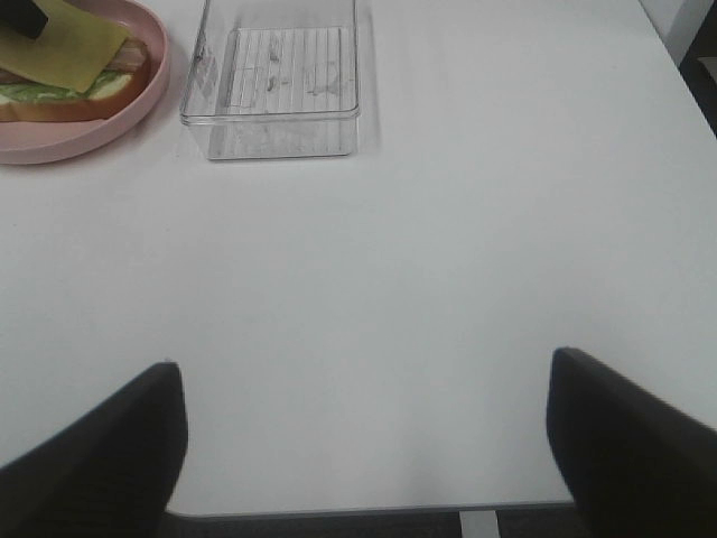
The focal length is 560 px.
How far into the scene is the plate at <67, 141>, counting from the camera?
Around 42.4 cm.
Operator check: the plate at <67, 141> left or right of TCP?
left
